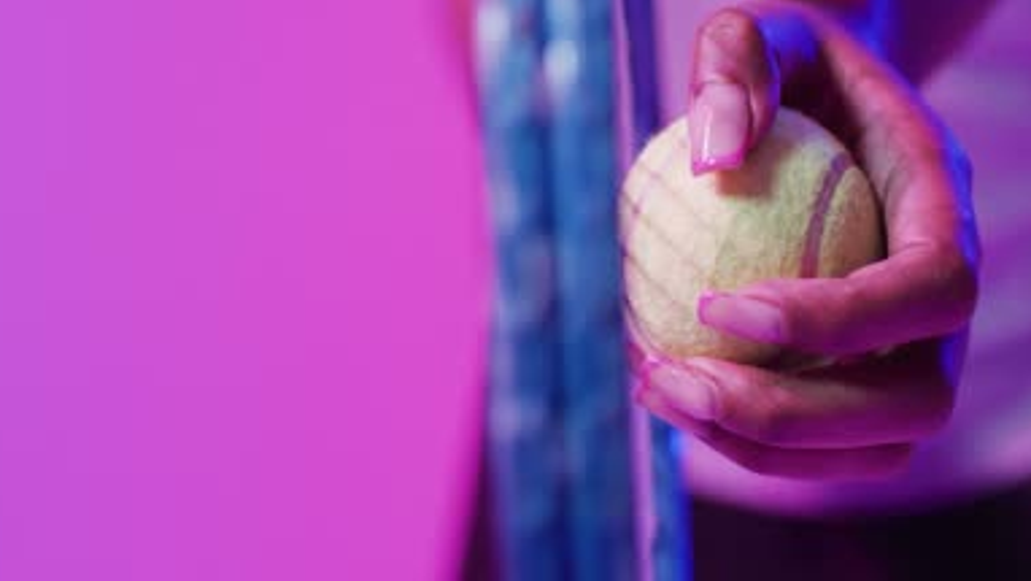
please estimate depth for the tennis ball near column 738, row 231
(a) 24.3 cm (b) 52.3 cm (c) 11.3 cm (d) 5.2 cm
b

In this picture, how far from the camera is point column 578, row 66?
(a) 70.1 cm (b) 119.1 cm (c) 41.2 cm
c

Find the depth of point column 757, row 168.
(a) 15.3 cm (b) 28.4 cm (c) 98.0 cm (d) 52.8 cm
d

Give me the range from the camera to point column 667, row 206.
(a) 83.9 cm (b) 53.1 cm
b

Let me know the depth of point column 519, row 368.
(a) 182.7 cm (b) 41.4 cm (c) 87.0 cm
b

Measure how far the tennis ball near column 738, row 231 and point column 578, row 66 are from each other.
(a) 12.4 cm (b) 26.7 cm
a

